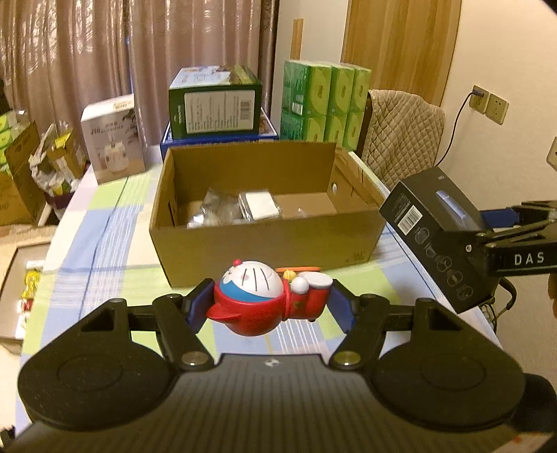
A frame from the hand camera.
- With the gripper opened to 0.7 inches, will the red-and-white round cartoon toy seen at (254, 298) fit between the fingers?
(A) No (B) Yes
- A
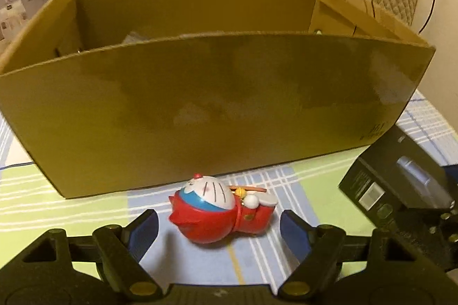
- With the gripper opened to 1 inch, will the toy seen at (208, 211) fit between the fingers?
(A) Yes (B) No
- B
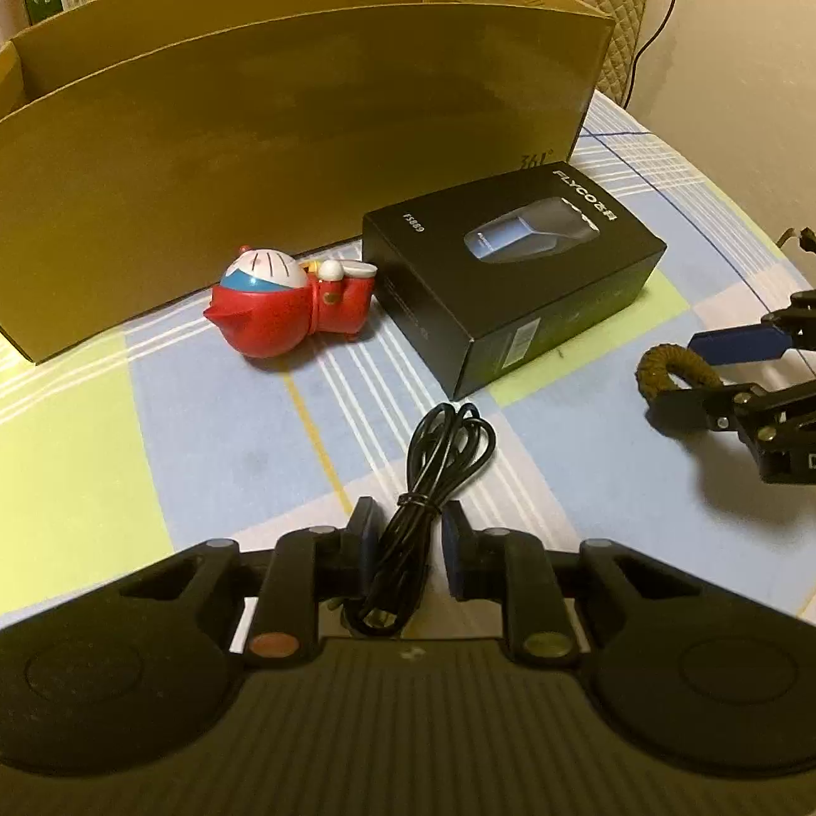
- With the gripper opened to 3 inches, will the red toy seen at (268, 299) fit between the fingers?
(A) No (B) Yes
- B
